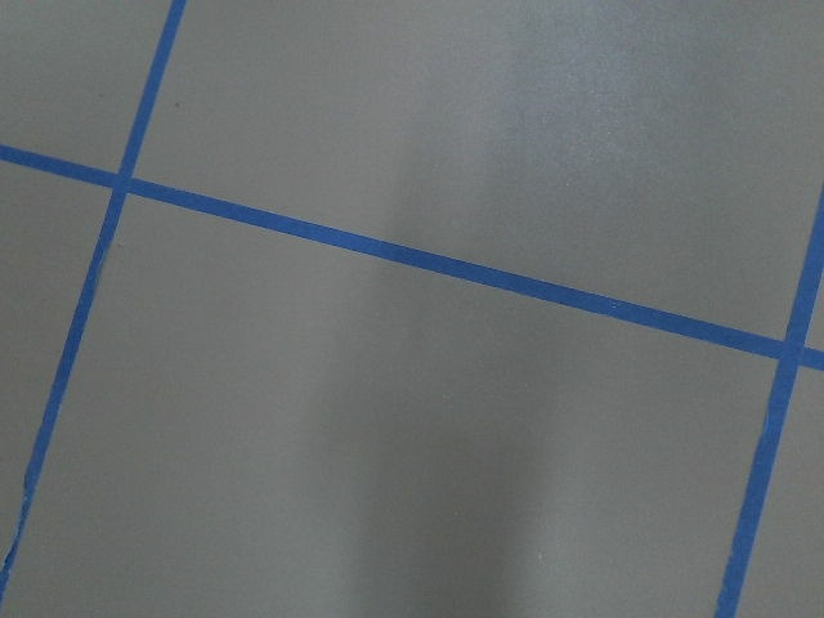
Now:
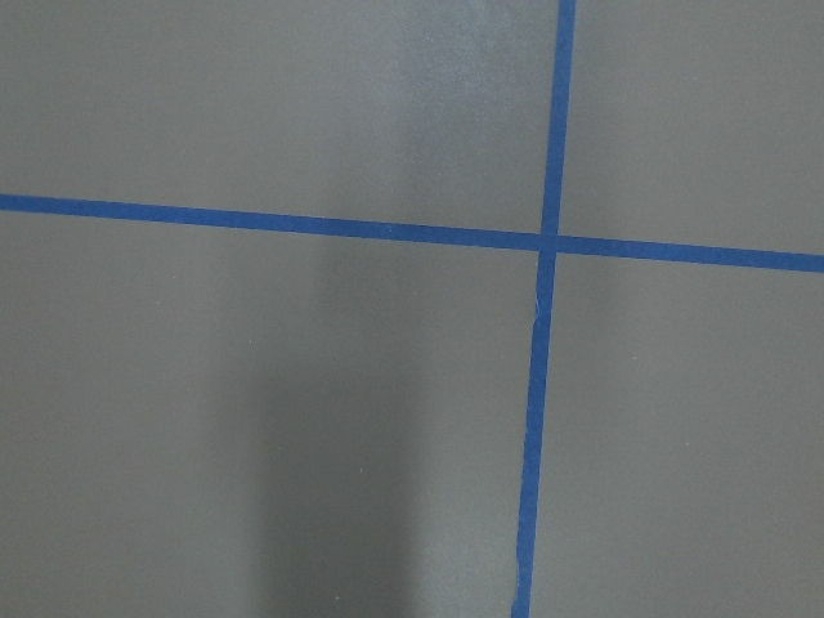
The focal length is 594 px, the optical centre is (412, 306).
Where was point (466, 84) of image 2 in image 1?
[724, 163]
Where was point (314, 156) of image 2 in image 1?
[542, 215]
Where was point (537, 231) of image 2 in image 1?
[781, 337]
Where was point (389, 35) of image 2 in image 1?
[645, 98]
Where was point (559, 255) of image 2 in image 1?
[801, 369]
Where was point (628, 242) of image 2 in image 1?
out of view
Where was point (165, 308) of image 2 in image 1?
[361, 346]
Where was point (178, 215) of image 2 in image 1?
[389, 253]
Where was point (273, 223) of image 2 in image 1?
[487, 278]
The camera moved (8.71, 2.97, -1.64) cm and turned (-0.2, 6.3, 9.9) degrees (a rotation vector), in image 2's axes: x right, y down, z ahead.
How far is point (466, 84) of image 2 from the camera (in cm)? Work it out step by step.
Match in image 1: (724, 163)
Lens distortion: small
Without the rotation = (724, 163) rotated by (0.2, -6.3, -9.9) degrees = (618, 124)
Parallax in x = 618 - 466 = 152 px
Pixels from centre = 618 - 412 = 206 px
Depth = (focal length * move right - pixels from centre * move ahead) / parallax = (594 * 8.71 - 206 * (-1.64)) / 152 = (5173.74 - (-337.84)) / 152 = 5511.58 / 152 = 36.3 cm
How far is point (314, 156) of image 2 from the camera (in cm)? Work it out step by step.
Match in image 1: (542, 215)
Lens distortion: small
Without the rotation = (542, 215) rotated by (0.2, -6.3, -9.9) degrees = (458, 199)
Parallax in x = 458 - 314 = 144 px
Pixels from centre = 458 - 412 = 46 px
Depth = (focal length * move right - pixels from centre * move ahead) / parallax = (594 * 8.71 - 46 * (-1.64)) / 144 = (5173.74 - (-75.44)) / 144 = 5249.18 / 144 = 36.5 cm
